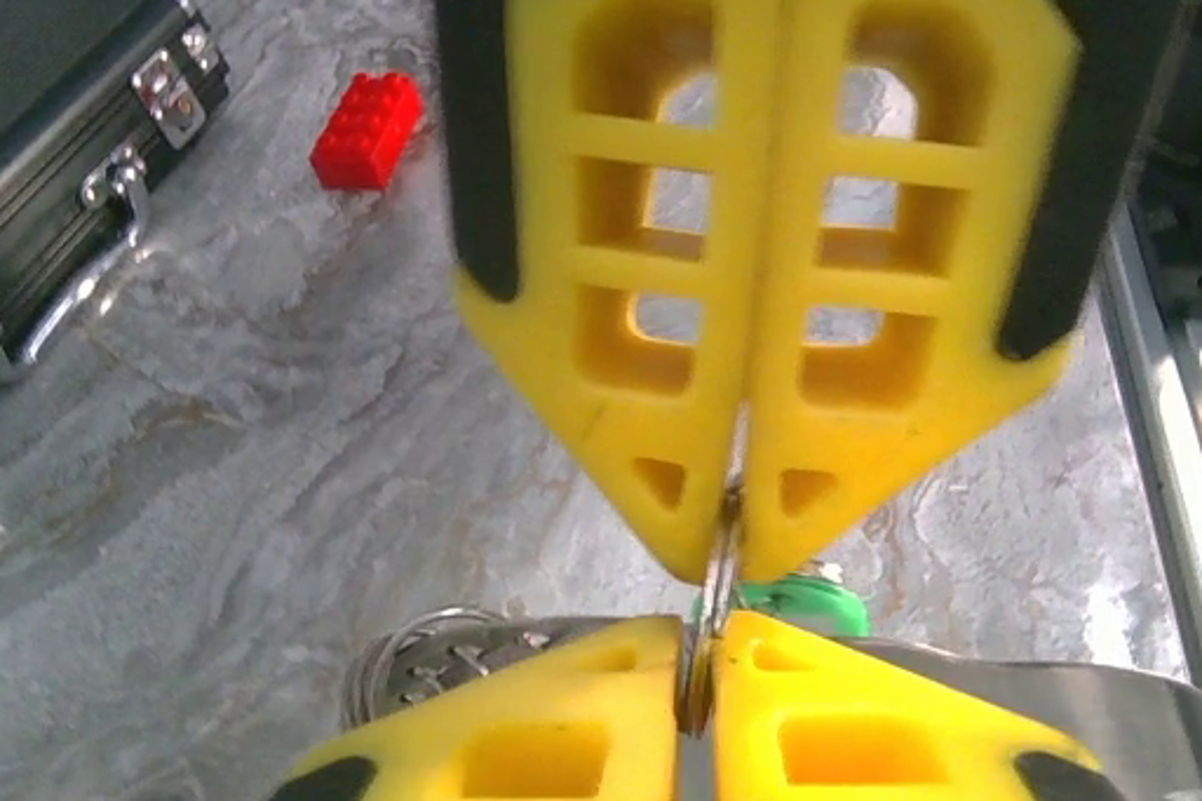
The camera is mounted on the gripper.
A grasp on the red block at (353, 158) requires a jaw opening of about 1.4 inches.
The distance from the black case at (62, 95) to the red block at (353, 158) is 4.8 inches.
